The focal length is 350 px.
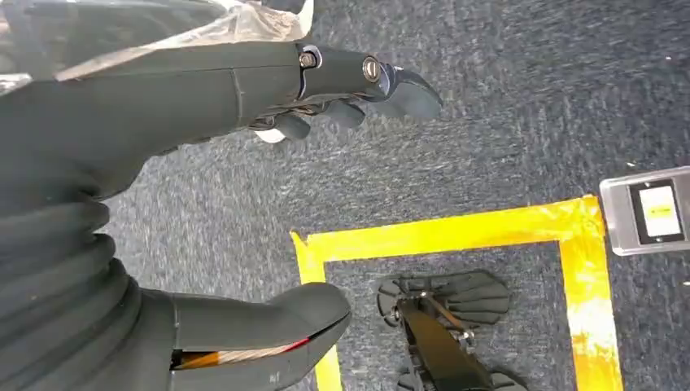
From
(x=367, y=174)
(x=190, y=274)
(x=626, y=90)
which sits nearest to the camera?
(x=626, y=90)

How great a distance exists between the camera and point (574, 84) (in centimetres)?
53.2

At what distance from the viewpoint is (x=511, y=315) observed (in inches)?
23.16

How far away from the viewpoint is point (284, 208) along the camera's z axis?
2.500 ft

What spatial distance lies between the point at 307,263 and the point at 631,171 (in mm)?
589

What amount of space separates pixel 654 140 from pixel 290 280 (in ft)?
2.26

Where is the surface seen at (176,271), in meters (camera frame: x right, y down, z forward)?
(-0.459, 0.195, 0.909)

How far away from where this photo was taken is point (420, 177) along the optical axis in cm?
63.7

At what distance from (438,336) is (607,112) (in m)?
0.42

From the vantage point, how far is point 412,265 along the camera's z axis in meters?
0.65

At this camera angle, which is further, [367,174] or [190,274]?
[190,274]

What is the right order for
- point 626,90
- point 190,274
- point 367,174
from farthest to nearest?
point 190,274 > point 367,174 > point 626,90

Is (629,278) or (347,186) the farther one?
(347,186)

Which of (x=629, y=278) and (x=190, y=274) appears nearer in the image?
(x=629, y=278)

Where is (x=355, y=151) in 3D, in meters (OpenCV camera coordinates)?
(0.008, -0.091, 0.685)

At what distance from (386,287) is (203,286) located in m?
0.49

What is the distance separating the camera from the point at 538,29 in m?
0.55

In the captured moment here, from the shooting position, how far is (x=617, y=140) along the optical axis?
0.52 metres

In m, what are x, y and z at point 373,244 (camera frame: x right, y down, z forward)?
(0.043, 0.092, 0.683)

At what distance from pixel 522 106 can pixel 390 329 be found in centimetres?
46.8

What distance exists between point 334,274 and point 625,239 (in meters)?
0.50

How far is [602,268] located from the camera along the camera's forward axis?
1.750ft

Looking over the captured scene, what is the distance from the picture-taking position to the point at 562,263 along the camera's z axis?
0.55 m
